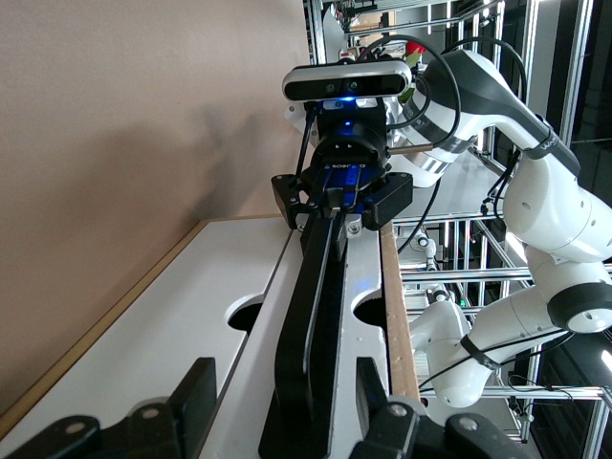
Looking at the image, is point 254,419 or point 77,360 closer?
point 254,419

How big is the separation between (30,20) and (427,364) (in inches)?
38.09

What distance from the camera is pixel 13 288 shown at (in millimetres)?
202

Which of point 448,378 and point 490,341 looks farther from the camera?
point 448,378

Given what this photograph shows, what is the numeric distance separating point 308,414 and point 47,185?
0.675 ft

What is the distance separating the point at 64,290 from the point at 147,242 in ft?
0.31

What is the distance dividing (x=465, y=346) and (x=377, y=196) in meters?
0.68

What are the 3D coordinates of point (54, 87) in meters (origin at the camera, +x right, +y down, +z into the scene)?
(-0.164, -0.095, 0.237)

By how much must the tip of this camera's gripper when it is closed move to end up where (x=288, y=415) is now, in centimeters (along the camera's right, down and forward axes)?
(0.1, 1.9, 0.0)

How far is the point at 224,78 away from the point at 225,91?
0.02 m

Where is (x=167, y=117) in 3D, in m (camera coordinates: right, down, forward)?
(-0.141, -0.117, 0.369)

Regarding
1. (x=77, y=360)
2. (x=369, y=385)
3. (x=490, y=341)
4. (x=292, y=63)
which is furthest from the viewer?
(x=292, y=63)

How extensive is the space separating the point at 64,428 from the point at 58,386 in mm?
142

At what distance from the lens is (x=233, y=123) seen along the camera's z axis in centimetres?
54.8

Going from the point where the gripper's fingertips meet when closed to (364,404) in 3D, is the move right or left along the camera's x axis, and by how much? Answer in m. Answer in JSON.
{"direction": "right", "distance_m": 0.030}

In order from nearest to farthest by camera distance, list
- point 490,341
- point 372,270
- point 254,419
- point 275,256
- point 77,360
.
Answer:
1. point 254,419
2. point 77,360
3. point 372,270
4. point 275,256
5. point 490,341

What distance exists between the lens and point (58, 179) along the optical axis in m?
0.24

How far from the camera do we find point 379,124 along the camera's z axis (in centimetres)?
33.3

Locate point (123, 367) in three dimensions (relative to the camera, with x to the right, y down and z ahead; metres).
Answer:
(-0.113, 0.082, 0.225)

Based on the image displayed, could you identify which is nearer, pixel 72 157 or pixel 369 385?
pixel 369 385

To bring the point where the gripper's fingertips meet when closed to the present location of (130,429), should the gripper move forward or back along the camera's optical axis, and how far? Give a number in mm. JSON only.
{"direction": "back", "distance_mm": 59}

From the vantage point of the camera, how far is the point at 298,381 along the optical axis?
15.5 cm

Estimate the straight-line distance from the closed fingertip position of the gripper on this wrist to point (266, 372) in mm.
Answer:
46

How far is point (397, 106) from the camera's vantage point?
364 mm

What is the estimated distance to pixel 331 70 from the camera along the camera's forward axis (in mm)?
297

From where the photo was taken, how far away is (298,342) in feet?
0.53

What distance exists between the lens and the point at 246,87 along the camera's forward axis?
61.4 centimetres
